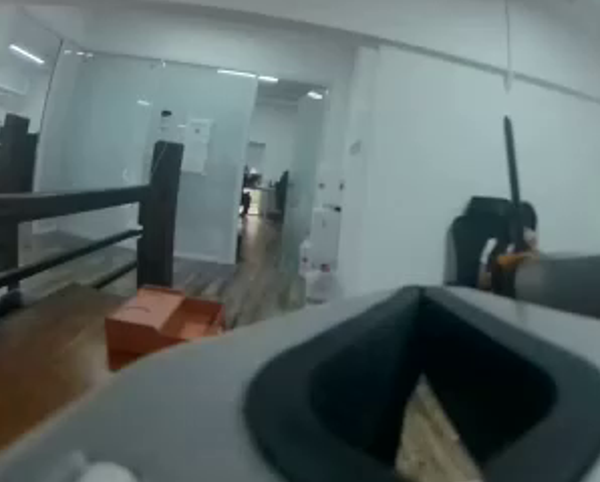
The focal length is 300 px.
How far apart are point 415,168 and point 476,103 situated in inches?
28.61

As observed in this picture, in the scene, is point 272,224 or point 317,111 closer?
point 317,111

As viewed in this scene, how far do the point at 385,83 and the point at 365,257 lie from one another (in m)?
1.238

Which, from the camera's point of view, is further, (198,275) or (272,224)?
(272,224)

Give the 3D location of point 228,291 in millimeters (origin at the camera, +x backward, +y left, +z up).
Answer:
(-3467, 747, -532)

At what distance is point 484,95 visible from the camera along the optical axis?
71.91 inches

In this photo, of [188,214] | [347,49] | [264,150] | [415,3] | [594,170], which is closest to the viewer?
[415,3]

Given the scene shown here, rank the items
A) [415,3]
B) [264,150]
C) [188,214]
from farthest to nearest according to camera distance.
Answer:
[264,150]
[188,214]
[415,3]

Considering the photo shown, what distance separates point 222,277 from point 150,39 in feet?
10.928

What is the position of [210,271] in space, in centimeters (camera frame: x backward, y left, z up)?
(-403.8, 109.2, -38.6)

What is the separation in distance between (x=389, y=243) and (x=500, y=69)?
1640 millimetres

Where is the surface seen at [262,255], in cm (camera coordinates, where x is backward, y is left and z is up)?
(-493.1, 55.9, -21.6)

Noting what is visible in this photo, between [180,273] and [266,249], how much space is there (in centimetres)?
171.0

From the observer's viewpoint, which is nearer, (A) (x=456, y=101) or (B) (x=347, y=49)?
(A) (x=456, y=101)

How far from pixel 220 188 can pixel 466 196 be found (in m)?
3.215

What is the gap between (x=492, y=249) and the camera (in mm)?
1858

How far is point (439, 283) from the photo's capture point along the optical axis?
2168 mm

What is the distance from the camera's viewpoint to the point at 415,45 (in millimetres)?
1731

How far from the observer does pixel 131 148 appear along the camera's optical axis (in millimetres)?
4160

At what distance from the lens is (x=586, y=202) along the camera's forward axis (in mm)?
1981

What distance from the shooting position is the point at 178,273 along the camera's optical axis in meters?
3.848

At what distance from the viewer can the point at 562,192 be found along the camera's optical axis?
197.0 cm

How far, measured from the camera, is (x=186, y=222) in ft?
14.312
